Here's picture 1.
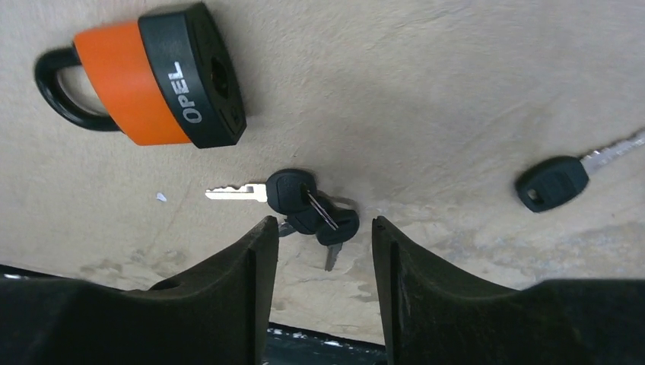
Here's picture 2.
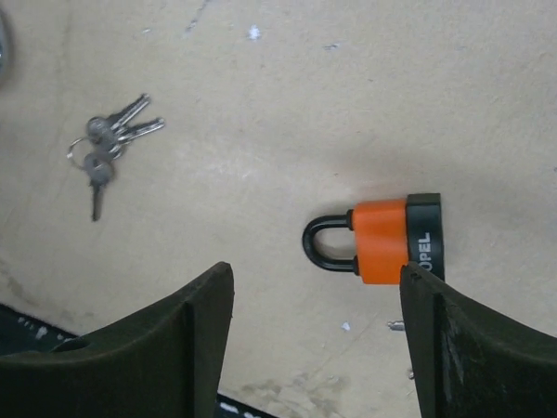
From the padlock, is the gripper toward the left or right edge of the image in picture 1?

right

